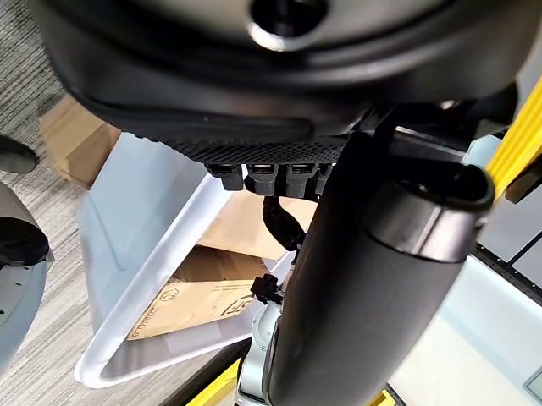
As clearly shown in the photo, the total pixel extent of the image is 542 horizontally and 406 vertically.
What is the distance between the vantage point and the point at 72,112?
450mm

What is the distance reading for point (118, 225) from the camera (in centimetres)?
37.3

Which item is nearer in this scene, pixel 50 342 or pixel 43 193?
pixel 43 193

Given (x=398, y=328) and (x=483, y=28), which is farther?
(x=398, y=328)

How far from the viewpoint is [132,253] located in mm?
329

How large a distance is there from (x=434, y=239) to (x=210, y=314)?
48.5 centimetres

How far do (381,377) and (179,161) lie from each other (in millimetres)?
304

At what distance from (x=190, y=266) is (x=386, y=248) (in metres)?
0.374

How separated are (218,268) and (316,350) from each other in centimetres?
36.6

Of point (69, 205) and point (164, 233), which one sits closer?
point (164, 233)

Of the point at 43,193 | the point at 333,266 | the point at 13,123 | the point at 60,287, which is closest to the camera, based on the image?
the point at 333,266

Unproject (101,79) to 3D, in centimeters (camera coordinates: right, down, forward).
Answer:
(-3.4, -2.5, 4.7)

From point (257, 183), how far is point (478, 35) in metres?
0.104

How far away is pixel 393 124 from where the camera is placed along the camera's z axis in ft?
0.194

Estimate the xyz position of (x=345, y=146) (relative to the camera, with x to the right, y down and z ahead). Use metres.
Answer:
(0.018, -0.019, 0.072)

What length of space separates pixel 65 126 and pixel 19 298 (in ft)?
0.960

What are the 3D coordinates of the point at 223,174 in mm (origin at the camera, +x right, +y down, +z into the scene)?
(-29, -20, 126)

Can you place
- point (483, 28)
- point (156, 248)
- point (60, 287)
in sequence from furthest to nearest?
point (60, 287) > point (156, 248) > point (483, 28)

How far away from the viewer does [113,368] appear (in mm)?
354

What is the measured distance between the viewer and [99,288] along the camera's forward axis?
14.23 inches

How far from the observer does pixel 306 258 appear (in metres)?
0.081

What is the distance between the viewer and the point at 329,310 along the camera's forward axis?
0.076 m

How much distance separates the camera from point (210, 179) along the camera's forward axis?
256 millimetres
